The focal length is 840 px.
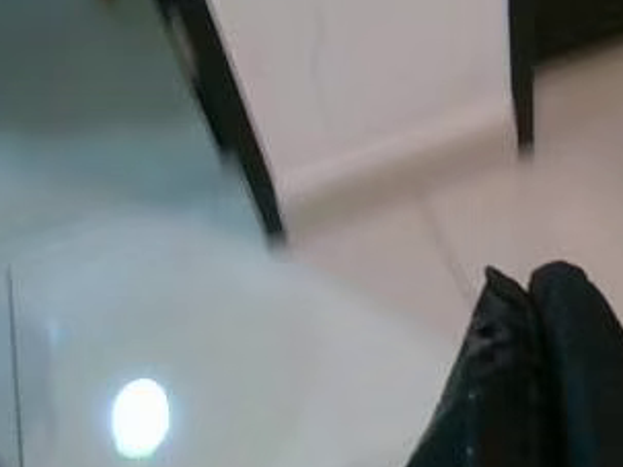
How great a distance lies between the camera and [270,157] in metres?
1.065

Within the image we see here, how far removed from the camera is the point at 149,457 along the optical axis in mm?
1011

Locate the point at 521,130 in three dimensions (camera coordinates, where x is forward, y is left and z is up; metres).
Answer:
(1.142, -0.290, 0.142)

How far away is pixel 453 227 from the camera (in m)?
1.129

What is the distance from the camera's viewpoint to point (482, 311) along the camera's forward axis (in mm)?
89

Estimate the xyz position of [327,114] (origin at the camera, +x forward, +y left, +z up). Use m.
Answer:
(1.040, -0.022, 0.145)

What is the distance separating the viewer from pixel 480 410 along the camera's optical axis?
7.4cm

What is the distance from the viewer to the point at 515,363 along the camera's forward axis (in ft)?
0.254

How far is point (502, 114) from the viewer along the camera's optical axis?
1.114m

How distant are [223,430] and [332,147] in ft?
1.205

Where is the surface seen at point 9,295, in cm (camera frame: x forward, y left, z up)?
(121.7, 40.0, -8.3)

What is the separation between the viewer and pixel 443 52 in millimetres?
1017

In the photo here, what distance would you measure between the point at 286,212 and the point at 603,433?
1.069 m

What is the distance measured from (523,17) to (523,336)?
99.5 cm

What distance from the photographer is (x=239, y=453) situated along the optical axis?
98.8cm
